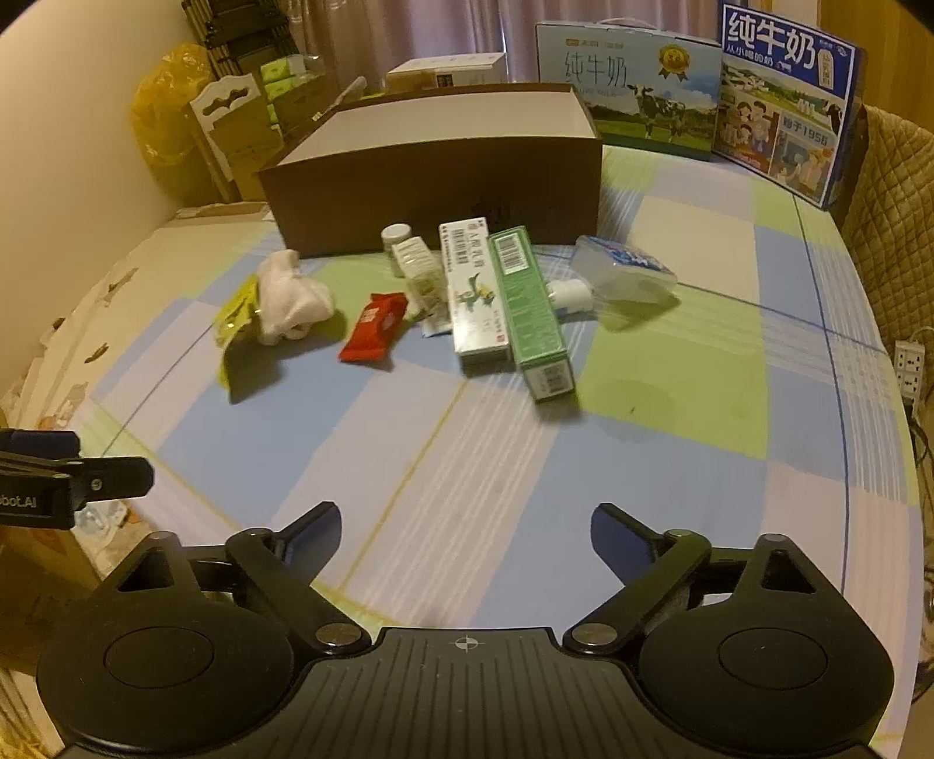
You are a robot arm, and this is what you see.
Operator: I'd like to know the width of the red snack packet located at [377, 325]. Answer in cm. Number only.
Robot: 3.3
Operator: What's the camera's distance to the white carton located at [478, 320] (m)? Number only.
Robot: 0.319
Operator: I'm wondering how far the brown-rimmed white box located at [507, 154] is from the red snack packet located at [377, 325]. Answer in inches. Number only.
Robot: 7.6
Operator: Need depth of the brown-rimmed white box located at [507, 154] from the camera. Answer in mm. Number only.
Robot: 344
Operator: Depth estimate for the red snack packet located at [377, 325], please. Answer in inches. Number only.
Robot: 13.3
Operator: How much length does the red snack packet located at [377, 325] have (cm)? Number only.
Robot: 6.5
